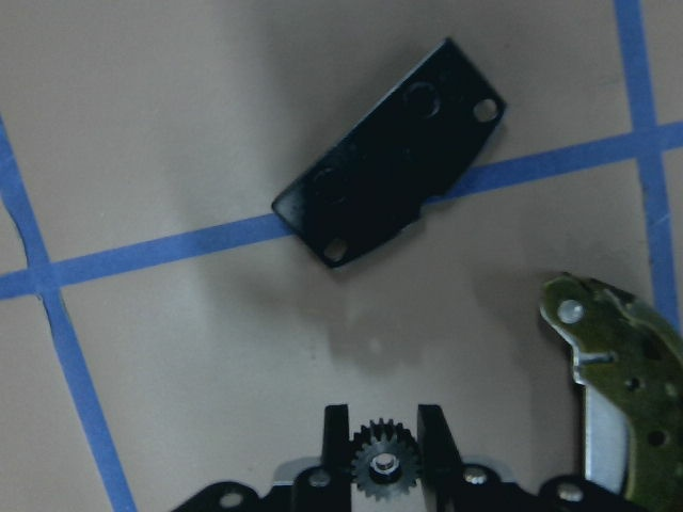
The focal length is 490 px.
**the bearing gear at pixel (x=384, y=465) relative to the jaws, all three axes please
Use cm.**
0.0 cm to the right, 0.6 cm down, 0.8 cm back

